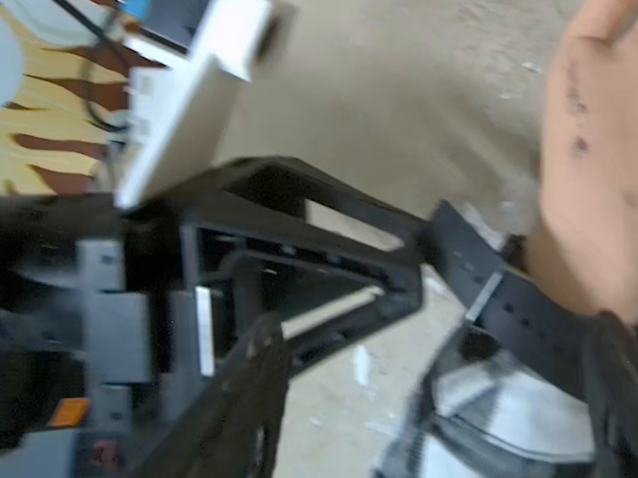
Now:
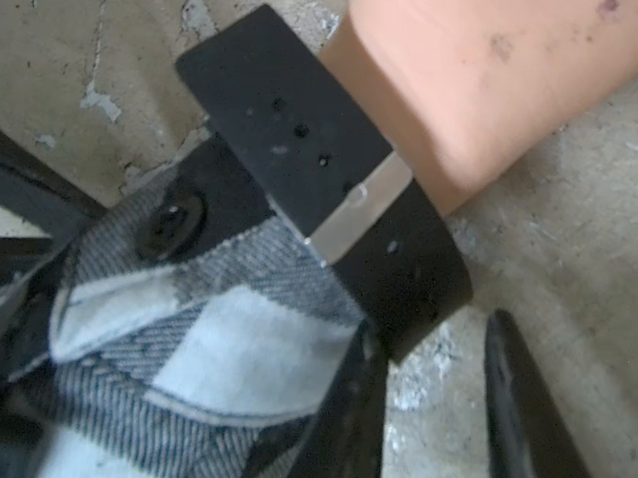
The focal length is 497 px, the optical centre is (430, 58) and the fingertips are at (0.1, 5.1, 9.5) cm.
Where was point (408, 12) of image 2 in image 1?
[574, 191]
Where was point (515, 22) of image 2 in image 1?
[637, 183]
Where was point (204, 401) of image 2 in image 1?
[515, 442]
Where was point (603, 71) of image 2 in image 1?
out of view
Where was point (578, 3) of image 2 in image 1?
out of view
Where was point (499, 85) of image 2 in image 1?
out of view
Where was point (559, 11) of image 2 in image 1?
out of view
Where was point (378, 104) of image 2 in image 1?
[568, 253]
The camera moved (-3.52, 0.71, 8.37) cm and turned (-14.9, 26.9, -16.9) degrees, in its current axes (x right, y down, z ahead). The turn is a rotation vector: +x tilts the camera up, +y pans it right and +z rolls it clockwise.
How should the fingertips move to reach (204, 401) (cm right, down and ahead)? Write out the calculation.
Same point in image 1: (515, 442)
Lens distortion: small, but non-square pixels can throw off triangulation
Depth by eye ≈ 8.1 cm
Right of the camera ≈ -3.7 cm
Down from the camera ≈ 5.2 cm
From the fingertips = (right, down, depth) - fingertips = (-3.7, 5.2, 8.1) - (0.1, 5.1, 9.5) = (-3.8, 0.1, -1.4) cm
If I closed now, would that point be between the fingertips? maybe
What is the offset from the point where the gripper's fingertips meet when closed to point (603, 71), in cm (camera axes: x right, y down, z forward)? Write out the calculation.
Same point in image 1: out of view, so can't triangulate
Depth by eye ≈ 10.8 cm
Right of the camera = (x - centre x) × depth / focal length = (603 - 430) × 10.8 / 497 = 3.8 cm
Down from the camera = (y - centre y) × depth / focal length = (71 - 58) × 10.8 / 497 = 0.3 cm
From the fingertips = (right, down, depth) - fingertips = (3.8, 0.3, 10.8) - (0.1, 5.1, 9.5) = (3.7, -4.8, 1.3) cm
If I closed now, would that point be between the fingertips? no
